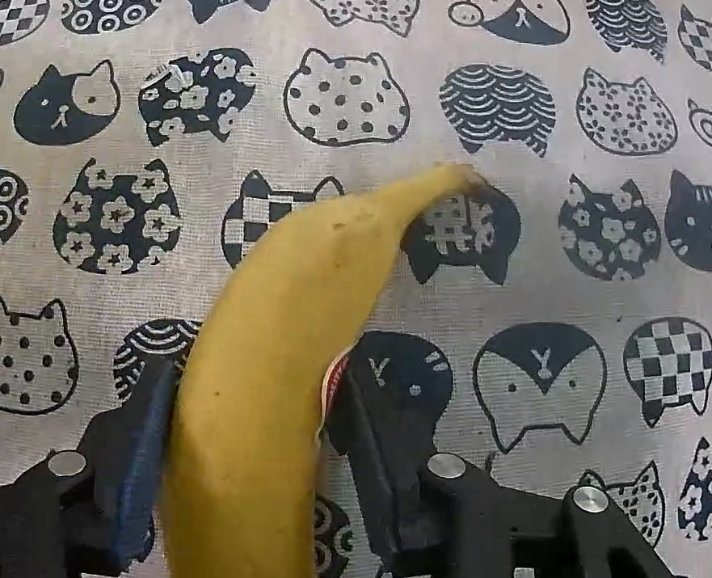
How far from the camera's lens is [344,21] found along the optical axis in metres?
0.154

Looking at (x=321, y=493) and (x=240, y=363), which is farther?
(x=321, y=493)

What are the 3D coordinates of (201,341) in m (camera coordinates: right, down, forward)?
(-0.034, 0.012, 0.106)

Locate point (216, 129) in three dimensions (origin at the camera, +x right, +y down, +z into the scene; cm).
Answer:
(-4.2, -4.8, 14.1)

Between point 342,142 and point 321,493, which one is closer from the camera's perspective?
point 321,493

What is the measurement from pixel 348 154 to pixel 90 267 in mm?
84

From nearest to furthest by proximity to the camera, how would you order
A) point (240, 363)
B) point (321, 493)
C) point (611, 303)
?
1. point (240, 363)
2. point (321, 493)
3. point (611, 303)

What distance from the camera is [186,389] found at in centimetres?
10.1

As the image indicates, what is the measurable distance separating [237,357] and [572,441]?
0.099m

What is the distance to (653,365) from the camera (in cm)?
13.7

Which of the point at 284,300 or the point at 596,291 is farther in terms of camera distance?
the point at 596,291

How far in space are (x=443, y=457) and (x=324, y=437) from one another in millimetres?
45

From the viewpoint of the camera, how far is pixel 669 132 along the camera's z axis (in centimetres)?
15.3

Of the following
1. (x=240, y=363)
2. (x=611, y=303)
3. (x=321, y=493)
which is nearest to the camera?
(x=240, y=363)

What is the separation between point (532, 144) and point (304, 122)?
2.95 inches

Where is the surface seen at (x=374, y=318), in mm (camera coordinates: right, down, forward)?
(5, 8, 135)

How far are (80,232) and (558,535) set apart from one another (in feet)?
0.474

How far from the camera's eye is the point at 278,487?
0.096 metres

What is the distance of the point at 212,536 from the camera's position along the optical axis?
0.290ft

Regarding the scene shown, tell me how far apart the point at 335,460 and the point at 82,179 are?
0.113 m

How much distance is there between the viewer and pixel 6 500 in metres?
0.063

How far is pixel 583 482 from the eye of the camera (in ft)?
0.423

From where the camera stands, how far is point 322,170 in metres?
0.143
